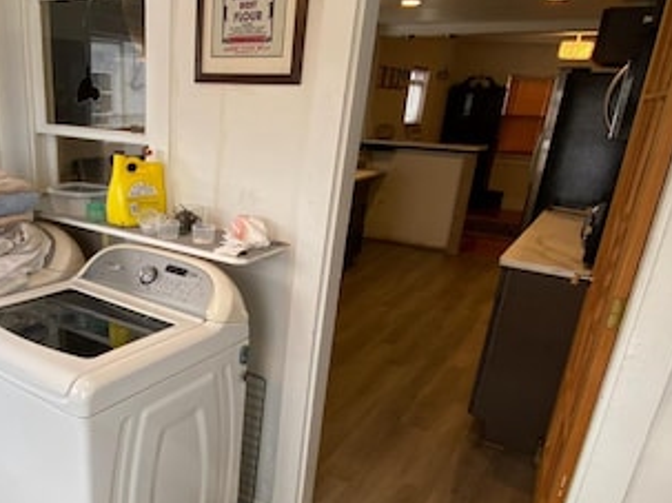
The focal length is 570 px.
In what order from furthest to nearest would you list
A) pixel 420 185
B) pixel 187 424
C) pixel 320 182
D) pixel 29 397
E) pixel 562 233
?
pixel 420 185
pixel 562 233
pixel 320 182
pixel 187 424
pixel 29 397

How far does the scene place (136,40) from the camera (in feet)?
6.85

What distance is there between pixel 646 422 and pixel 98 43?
2.19m

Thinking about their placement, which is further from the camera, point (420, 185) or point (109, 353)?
point (420, 185)

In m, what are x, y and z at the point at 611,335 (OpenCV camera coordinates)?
(0.68, 0.23, 1.67)

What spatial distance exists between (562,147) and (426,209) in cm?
275

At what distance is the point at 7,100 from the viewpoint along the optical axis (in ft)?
7.74

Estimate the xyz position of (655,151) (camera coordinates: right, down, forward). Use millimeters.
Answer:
(758, -233, 1694)

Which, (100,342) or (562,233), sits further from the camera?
(562,233)

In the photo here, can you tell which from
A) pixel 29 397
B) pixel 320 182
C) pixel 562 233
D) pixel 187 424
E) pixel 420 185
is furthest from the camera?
pixel 420 185

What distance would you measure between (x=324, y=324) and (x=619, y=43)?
1.67 meters

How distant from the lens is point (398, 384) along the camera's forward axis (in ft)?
10.9

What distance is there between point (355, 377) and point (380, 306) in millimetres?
1228

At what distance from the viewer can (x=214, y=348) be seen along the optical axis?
60.2 inches

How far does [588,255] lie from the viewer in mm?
2512

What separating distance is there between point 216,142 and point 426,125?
665 centimetres

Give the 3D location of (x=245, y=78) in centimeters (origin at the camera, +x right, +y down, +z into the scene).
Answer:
(-31, -54, 186)

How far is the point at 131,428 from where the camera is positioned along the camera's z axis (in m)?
1.27

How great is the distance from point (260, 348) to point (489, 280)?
12.5 ft

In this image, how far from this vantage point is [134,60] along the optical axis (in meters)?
2.12

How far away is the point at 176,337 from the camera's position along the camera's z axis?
1446 millimetres

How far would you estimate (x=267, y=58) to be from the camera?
1816 millimetres
